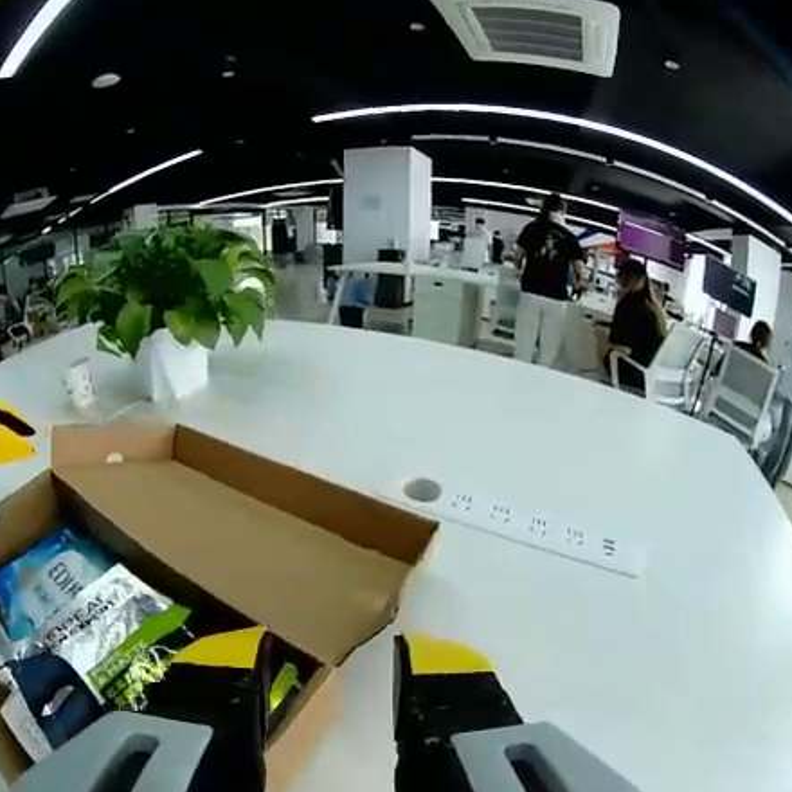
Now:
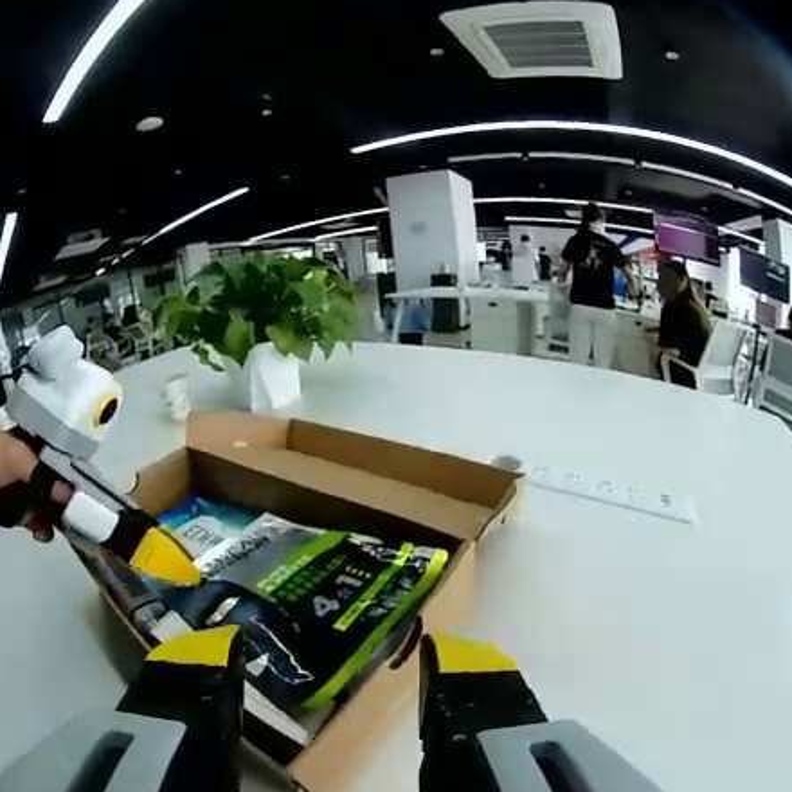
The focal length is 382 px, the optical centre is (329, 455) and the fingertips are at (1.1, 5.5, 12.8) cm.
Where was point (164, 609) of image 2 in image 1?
[13, 681]
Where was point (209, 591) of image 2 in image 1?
[46, 670]
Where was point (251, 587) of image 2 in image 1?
[84, 675]
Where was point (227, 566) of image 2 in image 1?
[70, 635]
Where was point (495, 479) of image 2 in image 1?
[410, 529]
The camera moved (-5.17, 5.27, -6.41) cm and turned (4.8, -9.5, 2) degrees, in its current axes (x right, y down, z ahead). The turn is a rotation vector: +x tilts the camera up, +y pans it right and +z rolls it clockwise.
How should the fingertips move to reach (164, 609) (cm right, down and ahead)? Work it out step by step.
Same point in image 1: (13, 681)
Lens distortion: too large to triangulate
Depth ~ 24.0 cm
Right of the camera ~ -11.9 cm
Down from the camera ~ 11.0 cm
From the fingertips = (right, down, depth) - fingertips = (-11.9, 11.0, 24.0) - (1.1, 5.5, 12.8) = (-13.0, 5.5, 11.2) cm
Between the fingers? no
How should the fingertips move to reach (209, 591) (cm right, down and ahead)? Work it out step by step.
Same point in image 1: (46, 670)
Lens distortion: too large to triangulate
Depth ~ 22.0 cm
Right of the camera ~ -7.5 cm
Down from the camera ~ 8.5 cm
From the fingertips = (right, down, depth) - fingertips = (-7.5, 8.5, 22.0) - (1.1, 5.5, 12.8) = (-8.6, 3.0, 9.2) cm
Between the fingers? no
